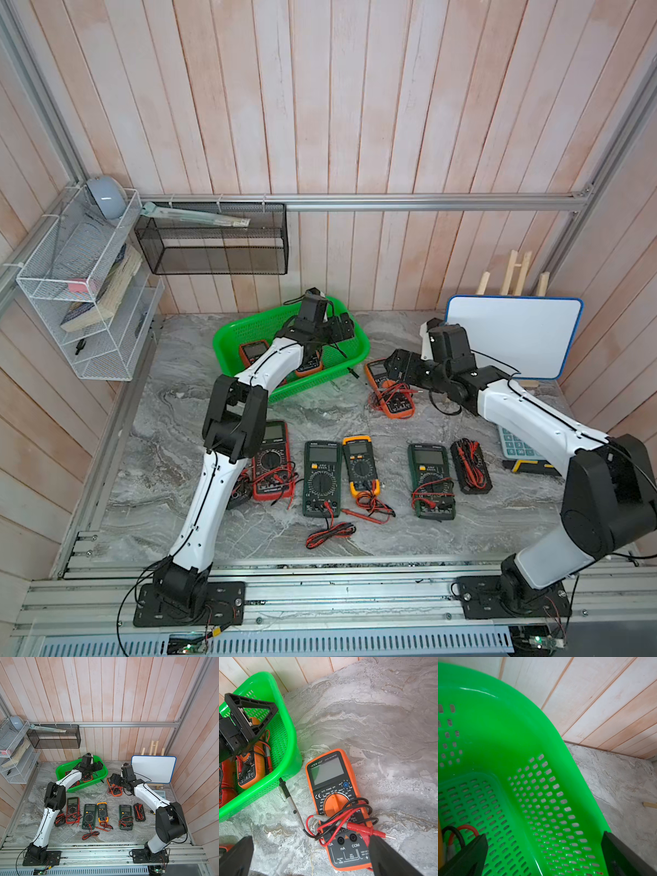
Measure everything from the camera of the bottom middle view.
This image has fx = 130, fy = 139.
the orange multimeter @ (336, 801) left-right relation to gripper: right
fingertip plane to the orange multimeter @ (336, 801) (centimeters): 10
